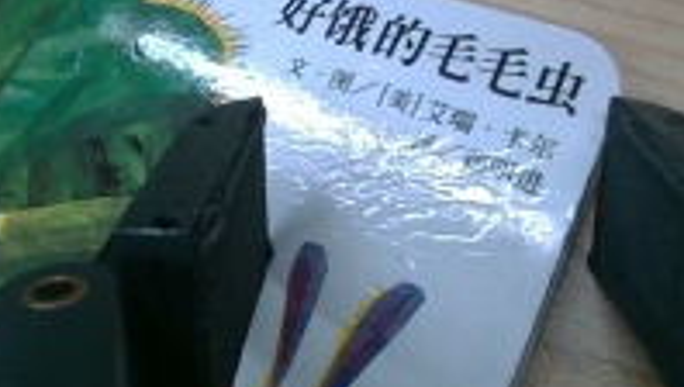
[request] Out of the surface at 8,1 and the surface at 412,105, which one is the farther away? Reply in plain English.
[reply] Comparing how far the surface at 8,1 and the surface at 412,105 are from the camera, the farther is the surface at 8,1.
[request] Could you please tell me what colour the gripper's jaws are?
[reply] Black
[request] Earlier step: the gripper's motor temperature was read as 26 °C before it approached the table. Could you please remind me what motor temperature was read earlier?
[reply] 26 °C
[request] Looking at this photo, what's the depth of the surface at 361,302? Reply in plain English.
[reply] Judging by eye, the surface at 361,302 is 4.1 inches from the camera.
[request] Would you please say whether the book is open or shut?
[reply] Shut
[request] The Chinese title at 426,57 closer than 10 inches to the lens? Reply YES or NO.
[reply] YES
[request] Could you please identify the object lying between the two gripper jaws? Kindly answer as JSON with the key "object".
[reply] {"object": "book"}
